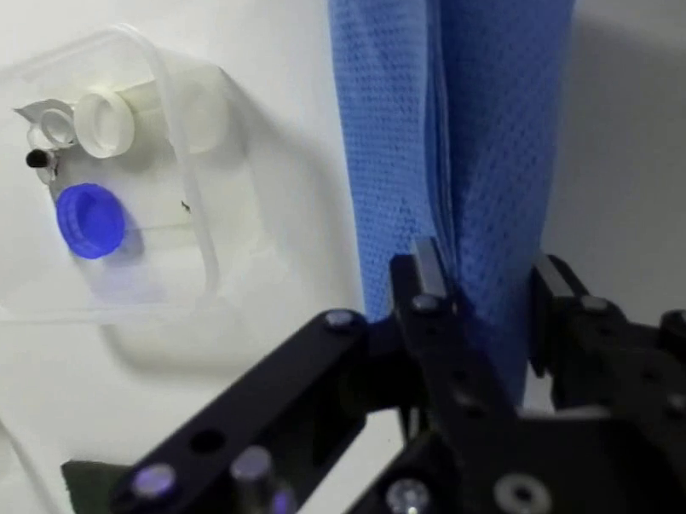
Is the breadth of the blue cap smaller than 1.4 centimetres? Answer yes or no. no
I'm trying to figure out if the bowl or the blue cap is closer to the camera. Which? the blue cap
